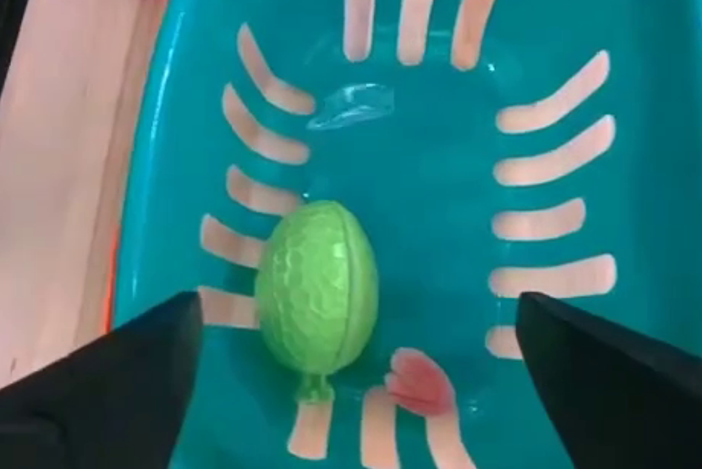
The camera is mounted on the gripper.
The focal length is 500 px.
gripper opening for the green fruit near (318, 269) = 5 centimetres
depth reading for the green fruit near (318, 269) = 18 centimetres
